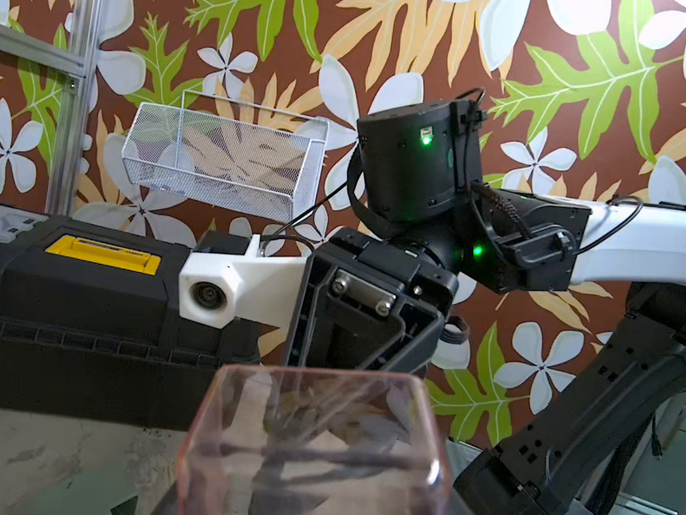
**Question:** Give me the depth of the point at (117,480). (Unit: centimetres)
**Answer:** The camera is 35.5 cm from the point at (117,480).

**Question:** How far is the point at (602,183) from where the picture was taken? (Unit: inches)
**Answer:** Around 25.2 in.

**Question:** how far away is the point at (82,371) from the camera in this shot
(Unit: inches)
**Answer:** Maybe 17.8 in.

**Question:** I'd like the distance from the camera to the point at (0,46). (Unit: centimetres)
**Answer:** It's roughly 52.3 cm from the lens.

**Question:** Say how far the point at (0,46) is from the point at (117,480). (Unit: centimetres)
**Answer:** The distance is about 55.1 cm.

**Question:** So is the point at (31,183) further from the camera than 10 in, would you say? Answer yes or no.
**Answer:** yes

